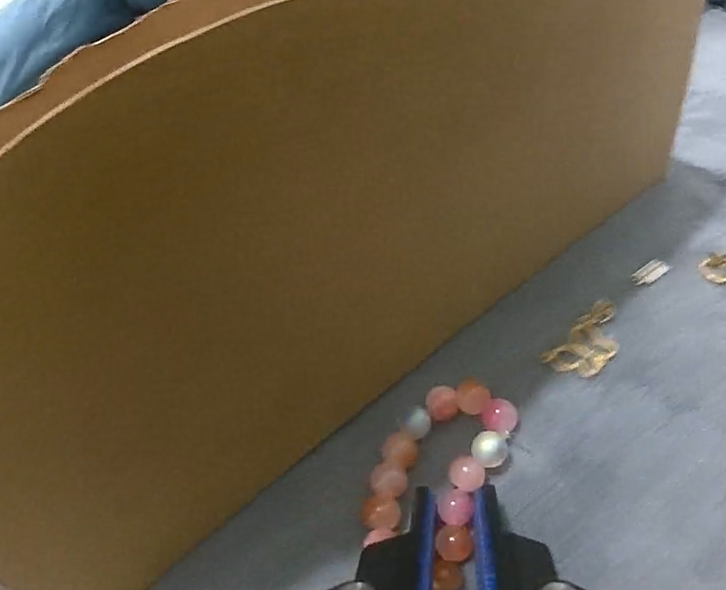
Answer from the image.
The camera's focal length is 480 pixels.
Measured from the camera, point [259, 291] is 3.6 in away.
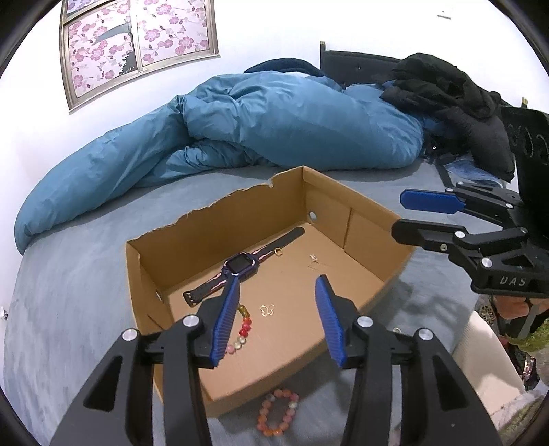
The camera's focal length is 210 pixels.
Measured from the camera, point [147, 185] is 22.7 in away.
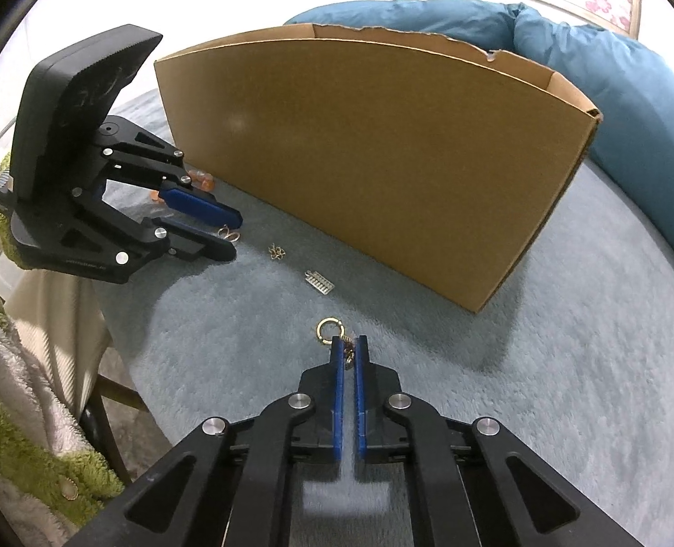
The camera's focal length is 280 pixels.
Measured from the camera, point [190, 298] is 5.5 in away.
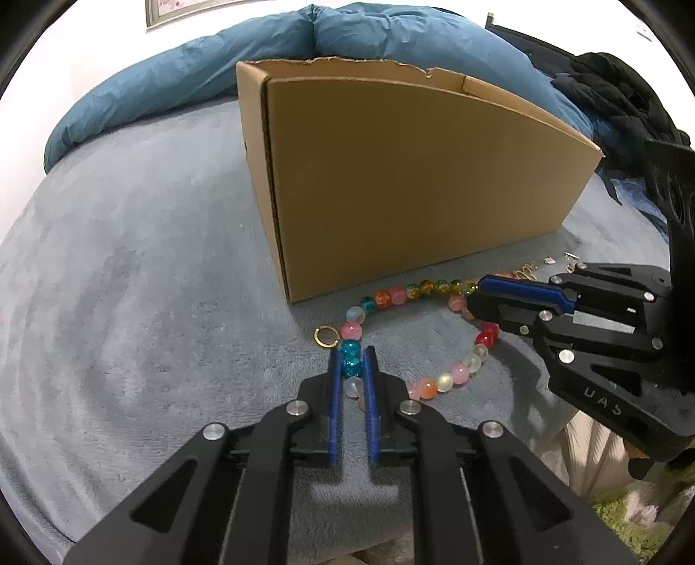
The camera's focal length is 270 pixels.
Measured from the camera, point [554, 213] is 7.4 in away.
